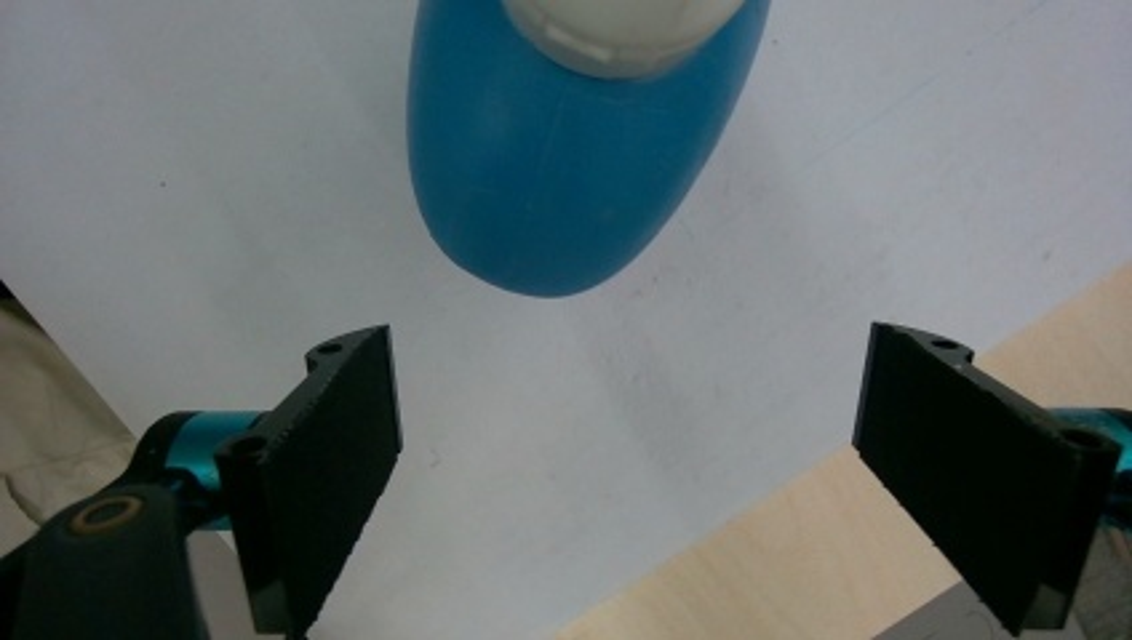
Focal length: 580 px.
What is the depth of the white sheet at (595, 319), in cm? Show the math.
Actual span ≈ 44.4 cm
Endpoints: (38, 319), (1031, 319)
Span in pixels = 1031 − 38 = 993 px
Depth = focal length × actual span / span in pixels = 580 × 44.4 / 993 = 25.9 cm
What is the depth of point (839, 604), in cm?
30.6
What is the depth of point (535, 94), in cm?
7.8
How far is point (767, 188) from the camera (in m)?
0.256
